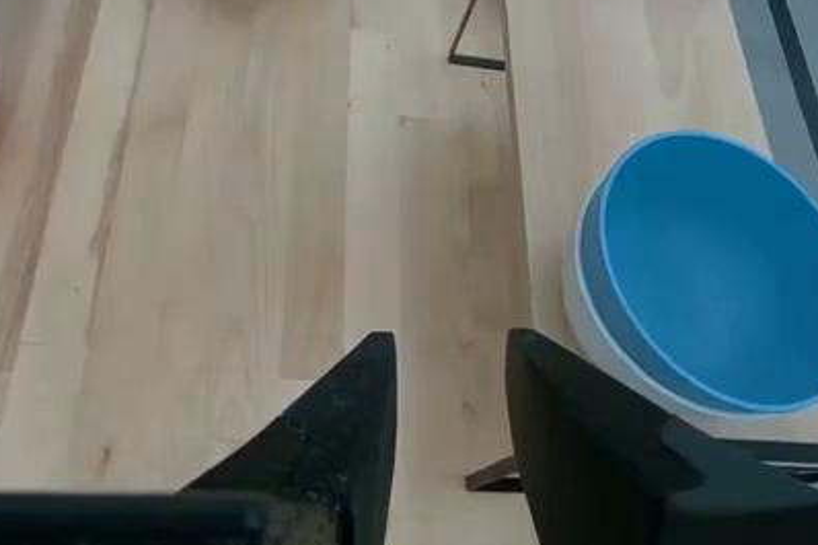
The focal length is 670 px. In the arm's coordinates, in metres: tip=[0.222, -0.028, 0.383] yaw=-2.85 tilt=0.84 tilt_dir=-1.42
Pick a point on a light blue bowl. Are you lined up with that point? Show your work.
Light blue bowl: pixel (716, 262)
Going straight down, the gripper lands at: (305, 525)
Error right in the image ≈ 0.222 m
Error up in the image ≈ 0.135 m
Image right, in the arm's axes = (cos(yaw), sin(yaw)) = (cos(-2.85), sin(-2.85)) = (-0.958, -0.287)
Image up, in the arm's axes = (-sin(yaw), cos(yaw)) = (0.287, -0.958)
Move = error right * image right + error up * image up = 0.222 * (-0.958, -0.287) + 0.135 * (0.287, -0.958) = (-0.174, -0.193) m
Goal = tip + move = (0.222, -0.028) + (-0.174, -0.193) = (0.048, -0.221) m
Length of the move = sqrt((-0.174)^2 + (-0.193)^2) = 0.260 m
Lined up (within 0.02 m)? 0.260 >= 0.02, so no
